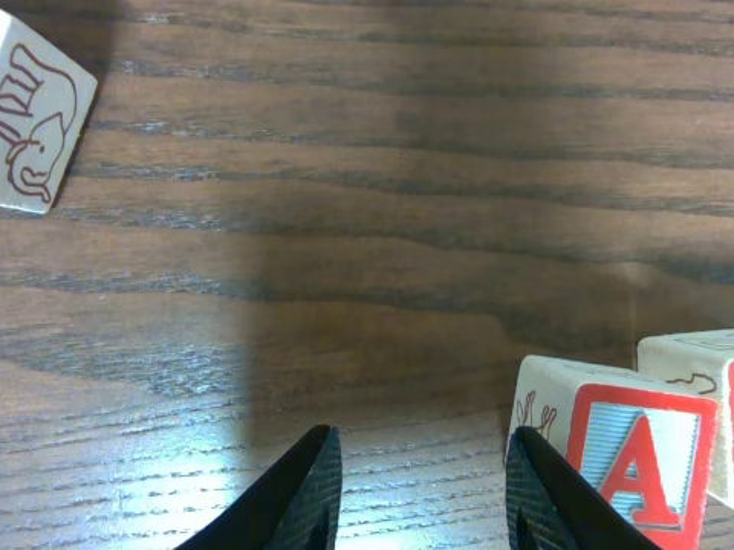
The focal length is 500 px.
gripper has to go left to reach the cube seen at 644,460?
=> no
